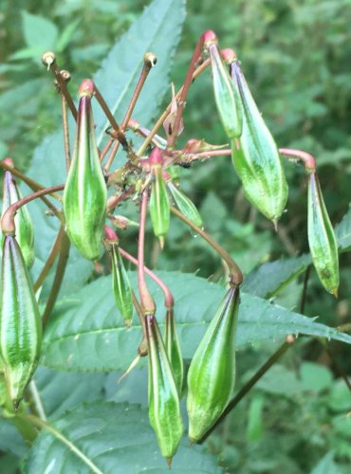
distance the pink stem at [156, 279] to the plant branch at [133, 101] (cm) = 3
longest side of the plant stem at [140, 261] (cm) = 2
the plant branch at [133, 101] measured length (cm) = 2
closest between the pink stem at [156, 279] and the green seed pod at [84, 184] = green seed pod
